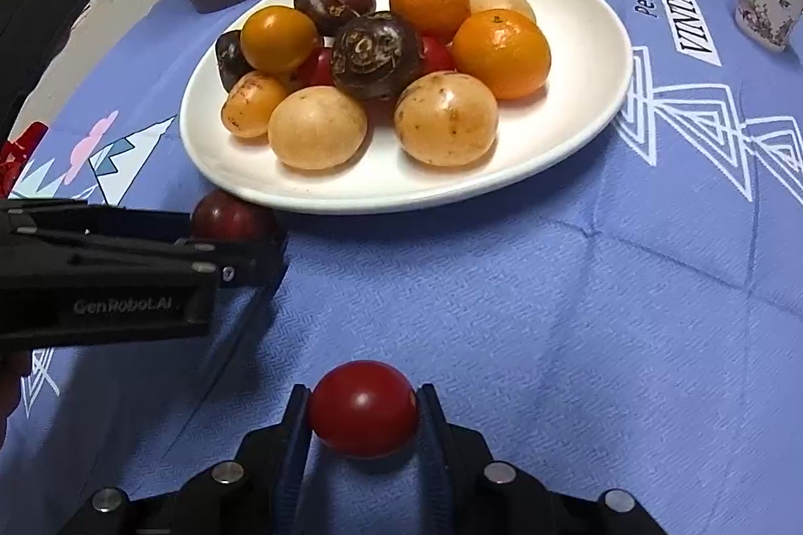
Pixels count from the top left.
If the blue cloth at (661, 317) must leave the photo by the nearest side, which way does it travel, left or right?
Right
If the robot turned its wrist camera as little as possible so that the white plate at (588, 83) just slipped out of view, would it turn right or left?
Left
